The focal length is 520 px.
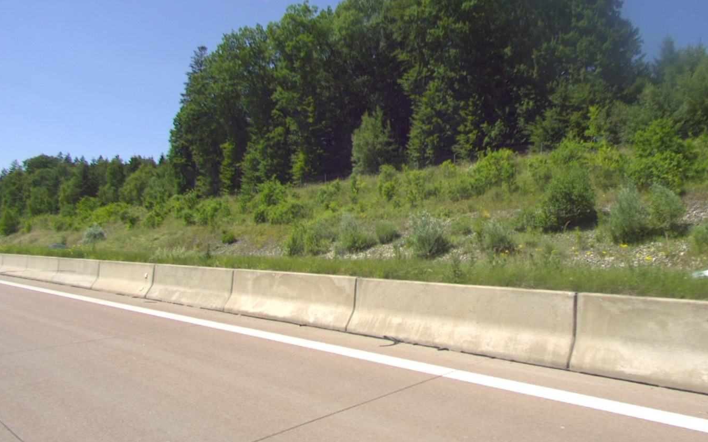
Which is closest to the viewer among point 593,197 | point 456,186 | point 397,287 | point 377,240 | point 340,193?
point 397,287

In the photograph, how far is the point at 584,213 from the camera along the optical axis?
32.4 meters

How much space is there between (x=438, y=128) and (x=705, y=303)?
62194mm

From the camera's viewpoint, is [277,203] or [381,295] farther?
[277,203]

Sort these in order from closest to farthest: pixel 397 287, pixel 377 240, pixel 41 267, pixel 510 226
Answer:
pixel 397 287, pixel 41 267, pixel 510 226, pixel 377 240

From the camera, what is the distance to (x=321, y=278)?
28.4 feet

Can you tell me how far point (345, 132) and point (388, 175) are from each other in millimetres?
23844

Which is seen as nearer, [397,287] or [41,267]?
[397,287]

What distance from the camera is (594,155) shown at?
41.4 m

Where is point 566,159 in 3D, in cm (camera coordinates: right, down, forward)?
(1807, -512, 4325)

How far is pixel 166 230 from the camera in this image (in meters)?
75.3

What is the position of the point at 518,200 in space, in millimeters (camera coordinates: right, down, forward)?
(12973, -1602, 40481)

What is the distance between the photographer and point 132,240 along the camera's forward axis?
75194 mm

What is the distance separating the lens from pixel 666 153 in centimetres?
3326

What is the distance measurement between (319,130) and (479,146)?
1000 inches

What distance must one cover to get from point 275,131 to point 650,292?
255 feet

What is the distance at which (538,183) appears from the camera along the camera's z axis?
133ft

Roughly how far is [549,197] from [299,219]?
90.0 feet

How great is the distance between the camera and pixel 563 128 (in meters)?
53.6

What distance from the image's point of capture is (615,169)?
36875 millimetres

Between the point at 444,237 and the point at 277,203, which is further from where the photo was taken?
the point at 277,203

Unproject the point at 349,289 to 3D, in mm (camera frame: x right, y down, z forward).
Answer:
(-62, 1044, 8172)

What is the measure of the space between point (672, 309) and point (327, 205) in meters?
50.6
